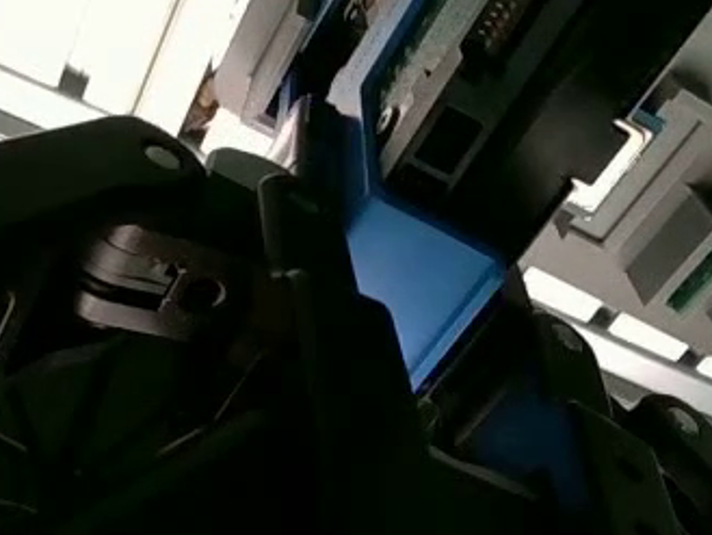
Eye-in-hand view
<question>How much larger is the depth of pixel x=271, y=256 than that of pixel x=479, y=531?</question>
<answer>~0.021 meters</answer>
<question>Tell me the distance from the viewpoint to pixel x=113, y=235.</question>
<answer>~0.102 meters</answer>
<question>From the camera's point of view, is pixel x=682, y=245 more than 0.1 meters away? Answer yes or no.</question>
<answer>yes</answer>
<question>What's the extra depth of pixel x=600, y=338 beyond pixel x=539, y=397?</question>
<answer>~0.207 meters</answer>
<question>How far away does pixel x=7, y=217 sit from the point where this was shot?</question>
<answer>~0.086 meters</answer>
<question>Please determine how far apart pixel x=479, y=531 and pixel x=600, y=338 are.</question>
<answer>~0.247 meters</answer>
